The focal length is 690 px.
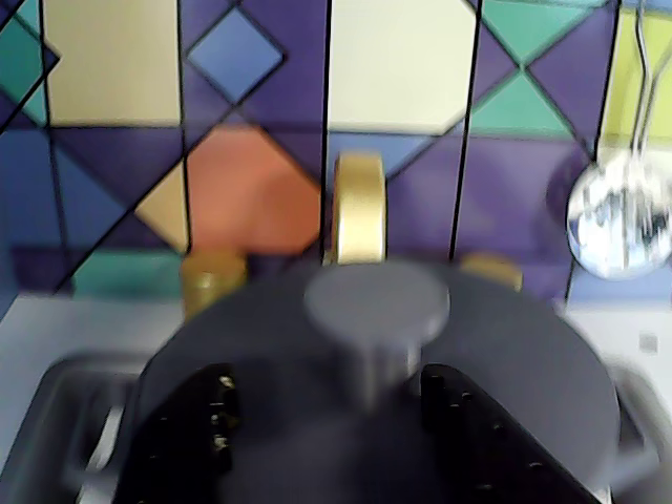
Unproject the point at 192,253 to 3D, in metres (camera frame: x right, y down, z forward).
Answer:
(-0.074, 0.002, 0.303)

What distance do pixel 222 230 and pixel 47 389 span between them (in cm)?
9.7

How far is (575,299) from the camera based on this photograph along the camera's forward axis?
32.3 centimetres

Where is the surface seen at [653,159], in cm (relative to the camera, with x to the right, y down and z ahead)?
(12.7, -3.9, 29.1)

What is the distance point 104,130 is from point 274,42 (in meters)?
0.080

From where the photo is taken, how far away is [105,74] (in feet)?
0.877

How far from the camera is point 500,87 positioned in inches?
10.85

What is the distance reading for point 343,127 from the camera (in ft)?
0.920

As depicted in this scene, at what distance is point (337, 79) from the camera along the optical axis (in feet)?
0.891

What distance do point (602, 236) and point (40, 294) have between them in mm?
253

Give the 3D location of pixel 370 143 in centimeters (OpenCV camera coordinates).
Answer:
(0.4, -4.3, 28.4)

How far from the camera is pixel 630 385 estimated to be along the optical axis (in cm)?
26.5

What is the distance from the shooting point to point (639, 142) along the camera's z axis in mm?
288

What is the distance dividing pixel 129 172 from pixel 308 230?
0.080 m

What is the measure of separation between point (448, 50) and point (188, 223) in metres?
0.131

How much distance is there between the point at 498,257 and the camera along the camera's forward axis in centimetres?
31.0

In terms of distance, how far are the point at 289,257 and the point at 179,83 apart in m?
0.088

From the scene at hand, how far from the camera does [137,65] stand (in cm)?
26.6
